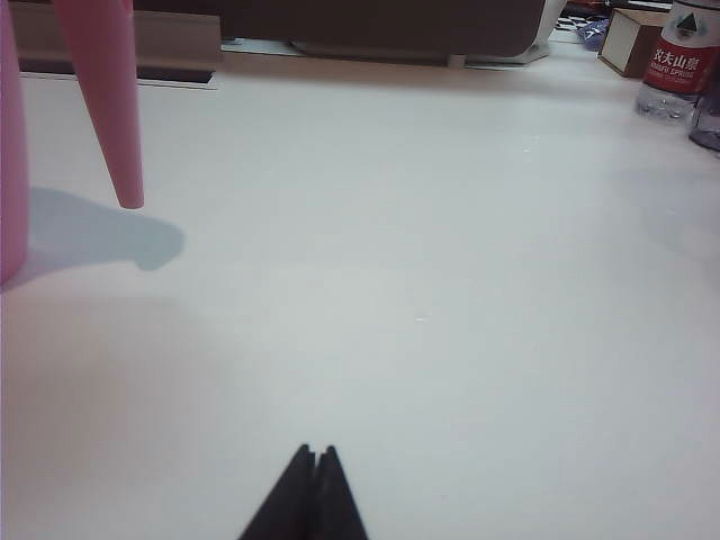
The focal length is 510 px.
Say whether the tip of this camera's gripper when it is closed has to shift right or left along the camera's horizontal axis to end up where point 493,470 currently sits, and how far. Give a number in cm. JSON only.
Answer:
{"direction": "right", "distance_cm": 6.7}

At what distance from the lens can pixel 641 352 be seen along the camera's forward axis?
304 mm

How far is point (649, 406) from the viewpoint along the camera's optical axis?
0.893ft

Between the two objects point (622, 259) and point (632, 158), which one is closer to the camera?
point (622, 259)

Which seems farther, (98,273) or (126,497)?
(98,273)

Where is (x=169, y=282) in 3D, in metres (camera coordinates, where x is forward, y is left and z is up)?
(0.319, 0.123, -0.009)

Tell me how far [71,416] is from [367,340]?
5.92 inches

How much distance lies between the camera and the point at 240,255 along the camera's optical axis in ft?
1.14

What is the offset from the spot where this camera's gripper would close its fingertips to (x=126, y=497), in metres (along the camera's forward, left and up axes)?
(0.115, 0.089, -0.057)

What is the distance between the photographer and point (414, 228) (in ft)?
1.29

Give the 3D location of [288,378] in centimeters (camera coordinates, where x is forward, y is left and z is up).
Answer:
(26.7, 4.1, -5.7)

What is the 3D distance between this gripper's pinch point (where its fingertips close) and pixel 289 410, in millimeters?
162

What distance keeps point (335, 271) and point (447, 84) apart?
43.9cm

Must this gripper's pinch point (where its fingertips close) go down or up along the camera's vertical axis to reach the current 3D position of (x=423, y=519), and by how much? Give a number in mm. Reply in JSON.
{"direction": "down", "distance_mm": 67}

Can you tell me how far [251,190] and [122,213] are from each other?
97 millimetres

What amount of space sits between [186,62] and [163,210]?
373mm

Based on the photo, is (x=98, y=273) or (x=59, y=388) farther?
(x=98, y=273)

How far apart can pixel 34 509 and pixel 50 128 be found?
1.283 feet

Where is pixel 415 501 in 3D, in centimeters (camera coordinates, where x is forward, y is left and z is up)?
(22.0, -2.1, -10.0)

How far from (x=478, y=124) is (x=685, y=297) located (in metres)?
0.30

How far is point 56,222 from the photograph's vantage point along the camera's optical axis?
361 mm

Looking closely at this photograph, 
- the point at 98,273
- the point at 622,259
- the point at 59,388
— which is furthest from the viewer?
the point at 622,259

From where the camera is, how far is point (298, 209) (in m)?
0.40

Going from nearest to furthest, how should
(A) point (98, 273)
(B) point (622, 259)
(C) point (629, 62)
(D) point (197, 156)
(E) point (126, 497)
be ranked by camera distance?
(E) point (126, 497) → (A) point (98, 273) → (B) point (622, 259) → (D) point (197, 156) → (C) point (629, 62)

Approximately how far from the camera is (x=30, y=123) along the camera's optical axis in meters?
0.49

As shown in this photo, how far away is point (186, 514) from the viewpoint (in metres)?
0.21

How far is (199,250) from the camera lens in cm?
34.8
